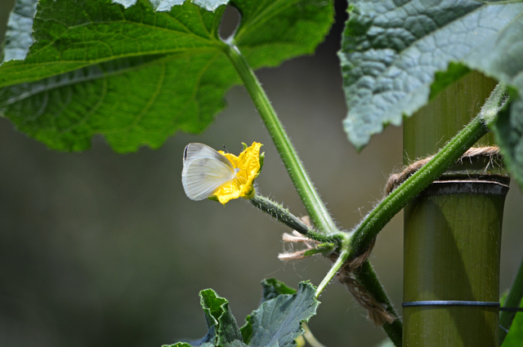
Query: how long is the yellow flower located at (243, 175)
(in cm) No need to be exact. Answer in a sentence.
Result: The span of the yellow flower located at (243, 175) along its longest direction is 3 cm.
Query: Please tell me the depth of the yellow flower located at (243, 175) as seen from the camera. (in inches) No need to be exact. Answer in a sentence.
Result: The depth of the yellow flower located at (243, 175) is 14 in.
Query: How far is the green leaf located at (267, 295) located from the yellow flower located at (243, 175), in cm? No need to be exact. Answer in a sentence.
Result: distance from the green leaf located at (267, 295) to the yellow flower located at (243, 175) is roughly 8 cm
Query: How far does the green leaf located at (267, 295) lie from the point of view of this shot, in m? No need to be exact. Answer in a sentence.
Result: In this image, the depth of the green leaf located at (267, 295) is roughly 0.40 m.
